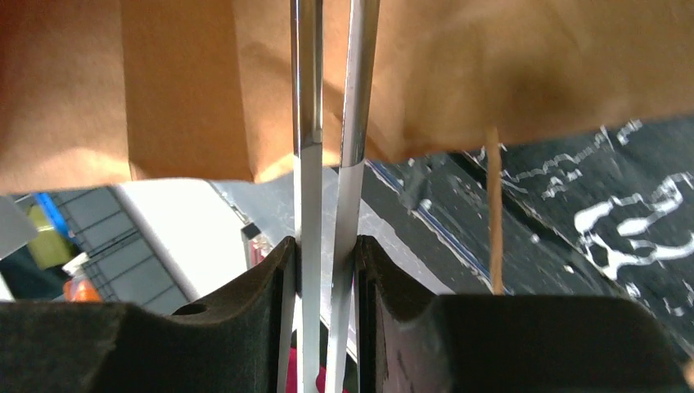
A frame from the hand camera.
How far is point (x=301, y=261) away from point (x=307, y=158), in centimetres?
3.9

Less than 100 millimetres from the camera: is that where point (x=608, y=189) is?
No.

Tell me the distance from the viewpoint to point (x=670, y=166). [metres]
0.151

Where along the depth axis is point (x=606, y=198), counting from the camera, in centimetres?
17.8

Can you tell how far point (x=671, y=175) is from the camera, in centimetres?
15.3

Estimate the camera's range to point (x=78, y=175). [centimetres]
13.4

